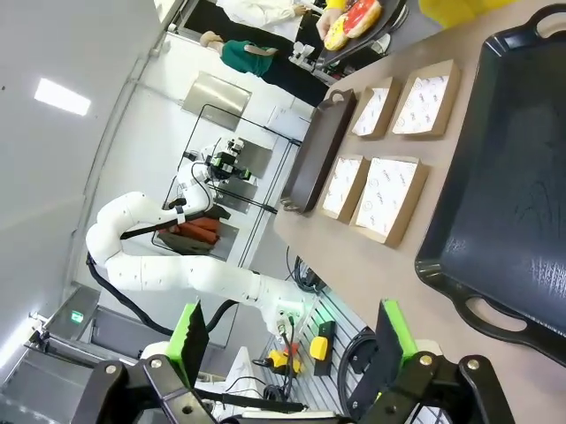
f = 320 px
Q: Which one's further back, the point at x=268, y=238 or the point at x=76, y=55?
A: The point at x=268, y=238
Q: Range to the point at x=514, y=103?
A: 0.33 metres
Q: what depth is the point at x=17, y=188 at
A: 1.89 metres
Q: From this vantage point, how far off is the point at x=211, y=242?
A: 4.13 metres
Q: how far the point at x=214, y=301 from the point at x=17, y=188
A: 3.08 metres
Q: Depth of the point at x=170, y=171 from the viewer?
A: 4.03 metres
Q: What's the camera's distance to the point at x=214, y=301?
A: 4.39 metres
Q: How long would a straight line from the point at x=268, y=238 to the point at x=170, y=171 be?
A: 1.58 metres
